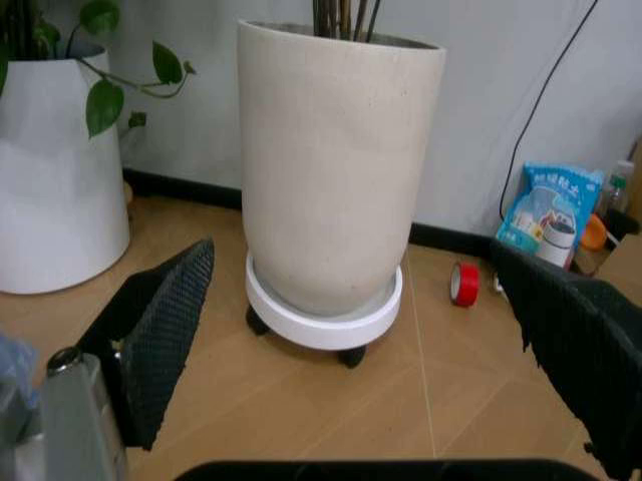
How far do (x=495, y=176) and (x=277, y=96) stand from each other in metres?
0.822

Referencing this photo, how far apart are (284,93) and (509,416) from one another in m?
0.680

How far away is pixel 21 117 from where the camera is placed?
65.7cm

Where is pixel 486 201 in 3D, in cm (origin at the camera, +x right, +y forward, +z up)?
(56.4, 107.4, 10.2)

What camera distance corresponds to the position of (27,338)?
722 millimetres

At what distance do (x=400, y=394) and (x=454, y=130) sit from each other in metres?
0.648

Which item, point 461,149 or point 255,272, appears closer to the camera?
point 255,272

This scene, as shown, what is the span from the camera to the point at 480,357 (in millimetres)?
804

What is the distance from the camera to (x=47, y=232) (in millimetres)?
761

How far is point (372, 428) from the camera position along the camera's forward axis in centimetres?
64.7

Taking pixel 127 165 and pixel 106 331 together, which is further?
pixel 127 165

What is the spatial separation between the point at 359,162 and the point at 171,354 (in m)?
0.479

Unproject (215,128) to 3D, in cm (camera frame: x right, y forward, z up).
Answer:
(-35.4, 112.4, 29.7)

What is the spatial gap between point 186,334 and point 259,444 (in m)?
0.570

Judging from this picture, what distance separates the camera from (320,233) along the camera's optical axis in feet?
1.932

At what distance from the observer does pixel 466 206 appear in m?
1.089

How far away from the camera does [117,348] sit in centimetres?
7.4

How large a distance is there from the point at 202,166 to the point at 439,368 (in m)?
0.931

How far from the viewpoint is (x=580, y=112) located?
3.089 feet

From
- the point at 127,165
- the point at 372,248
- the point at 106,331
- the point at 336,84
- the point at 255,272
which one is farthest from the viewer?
the point at 127,165

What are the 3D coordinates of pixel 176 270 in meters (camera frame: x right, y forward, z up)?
(-0.042, 0.097, -0.006)

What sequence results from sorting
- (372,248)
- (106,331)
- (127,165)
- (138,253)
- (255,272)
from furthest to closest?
(127,165) > (138,253) > (255,272) > (372,248) > (106,331)
